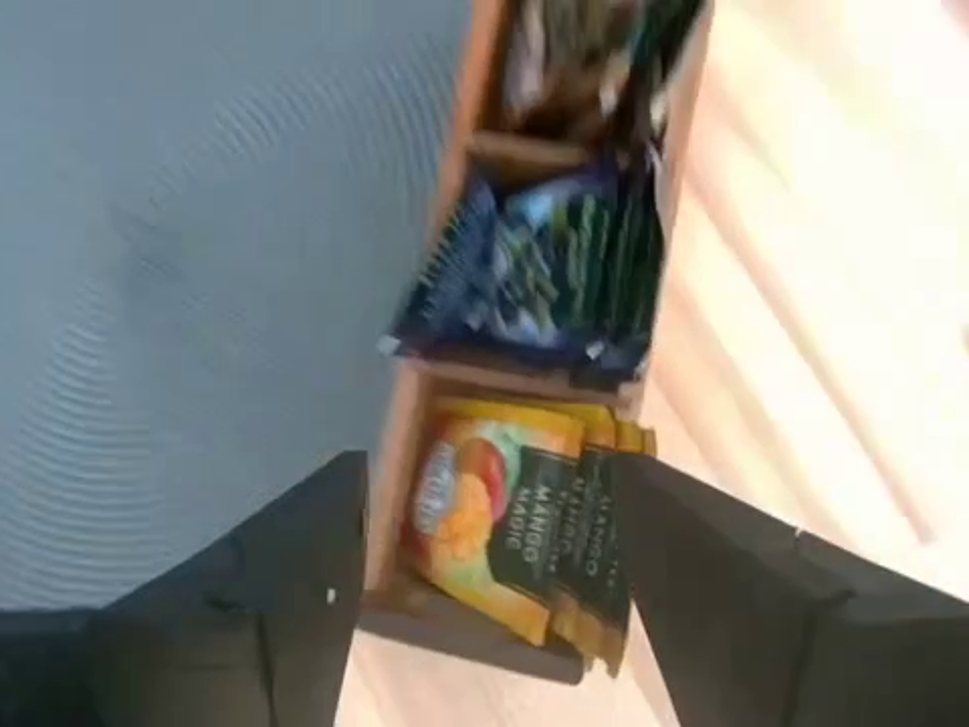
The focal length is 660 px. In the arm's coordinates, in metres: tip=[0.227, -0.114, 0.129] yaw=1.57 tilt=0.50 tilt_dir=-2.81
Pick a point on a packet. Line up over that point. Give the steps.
Packet: pixel (501, 457)
Spot straight below the gripper: (524, 461)
Error right in the picture ≈ -0.008 m
Error up in the picture ≈ 0.001 m
Picture right, in the arm's axes = (cos(yaw), sin(yaw)) = (cos(1.57), sin(1.57)) = (0.001, 1.000)
Picture up, in the arm's axes = (-sin(yaw), cos(yaw)) = (-1.000, 0.001)
Move = error right × picture right + error up × picture up = -0.008 × (0.001, 1.000) + 0.001 × (-1.000, 0.001) = (-0.001, -0.008) m
Goal = tip + move = (0.227, -0.114) + (-0.001, -0.008) = (0.226, -0.122) m
Distance to move = √((-0.001)² + (-0.008)²) = 0.008 m
Lined up before the move (within 0.02 m)? 0.008 < 0.02, so yes
